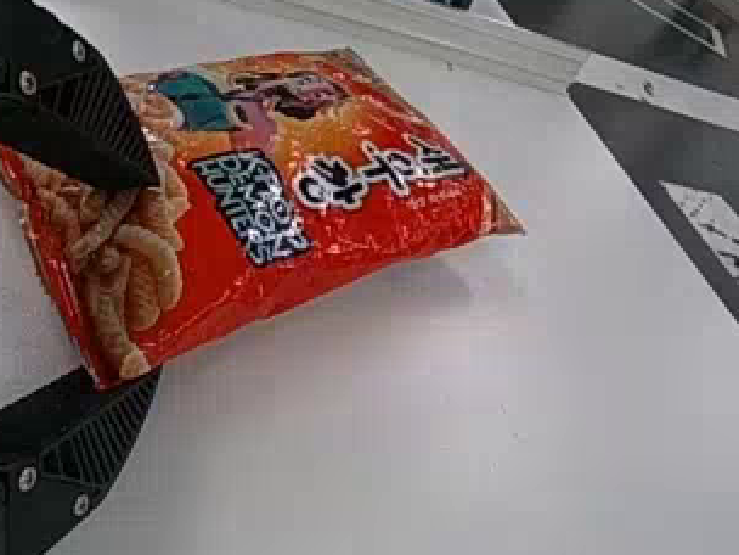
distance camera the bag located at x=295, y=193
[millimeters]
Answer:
Around 204 mm.
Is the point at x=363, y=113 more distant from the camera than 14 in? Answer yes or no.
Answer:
no
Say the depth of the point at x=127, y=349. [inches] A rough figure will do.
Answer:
About 6 in.
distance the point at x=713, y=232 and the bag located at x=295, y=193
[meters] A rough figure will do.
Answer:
Around 2.59 m.
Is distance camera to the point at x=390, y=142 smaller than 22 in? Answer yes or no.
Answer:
yes
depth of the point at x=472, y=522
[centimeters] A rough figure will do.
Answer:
I'd estimate 20 cm.
